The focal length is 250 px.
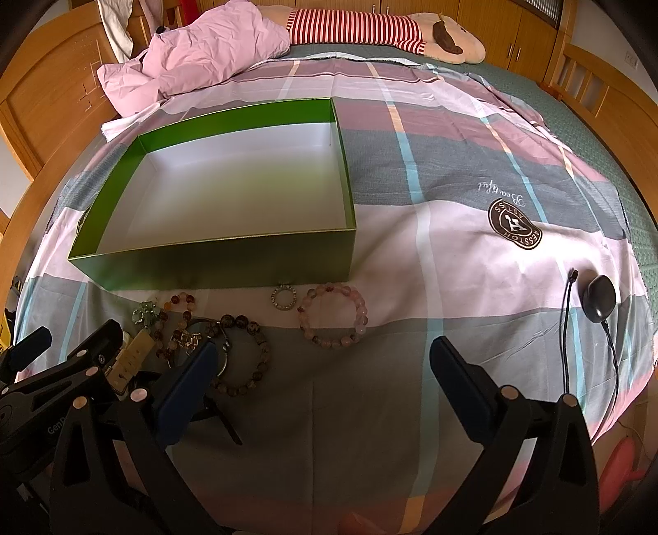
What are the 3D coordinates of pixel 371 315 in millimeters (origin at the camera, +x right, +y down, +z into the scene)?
(37, 39, 202)

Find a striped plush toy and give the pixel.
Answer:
(370, 27)

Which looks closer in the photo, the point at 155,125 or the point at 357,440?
the point at 357,440

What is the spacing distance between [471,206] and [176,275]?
0.316 meters

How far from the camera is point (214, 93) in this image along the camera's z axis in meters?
0.445

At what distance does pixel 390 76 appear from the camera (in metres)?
0.471

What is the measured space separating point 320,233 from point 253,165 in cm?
19.9

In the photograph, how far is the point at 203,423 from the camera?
158 mm

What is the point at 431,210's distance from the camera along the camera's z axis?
24.8cm

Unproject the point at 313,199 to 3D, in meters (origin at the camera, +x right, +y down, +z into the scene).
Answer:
(-0.012, -0.073, 0.263)

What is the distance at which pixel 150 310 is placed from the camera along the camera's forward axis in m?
0.196

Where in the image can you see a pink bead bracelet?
(333,317)

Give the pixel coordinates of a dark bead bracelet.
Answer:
[255, 358]

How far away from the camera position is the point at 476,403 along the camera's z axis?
63mm

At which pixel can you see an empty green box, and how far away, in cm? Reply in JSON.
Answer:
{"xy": [214, 263], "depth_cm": 17.8}

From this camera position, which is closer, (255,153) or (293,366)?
(293,366)

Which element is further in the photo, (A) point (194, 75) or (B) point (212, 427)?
(A) point (194, 75)

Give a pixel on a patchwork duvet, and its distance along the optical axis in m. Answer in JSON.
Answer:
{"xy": [452, 185], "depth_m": 0.269}

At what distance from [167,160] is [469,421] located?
1.361 feet

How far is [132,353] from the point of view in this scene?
15.4cm

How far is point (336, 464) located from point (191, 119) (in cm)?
38.9

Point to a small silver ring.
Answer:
(284, 296)

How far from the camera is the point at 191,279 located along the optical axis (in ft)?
0.652
